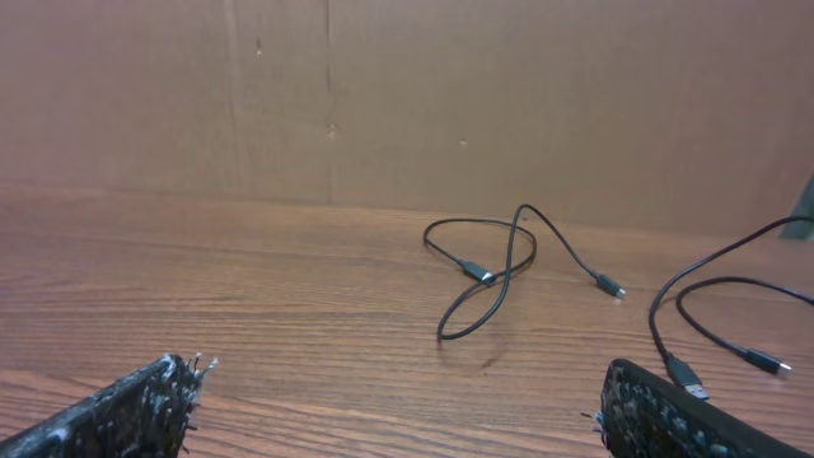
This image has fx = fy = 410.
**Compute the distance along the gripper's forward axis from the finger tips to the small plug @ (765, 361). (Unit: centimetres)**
20.6

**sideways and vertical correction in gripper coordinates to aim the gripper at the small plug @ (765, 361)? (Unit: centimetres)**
right: 31.3, then down: 18.4

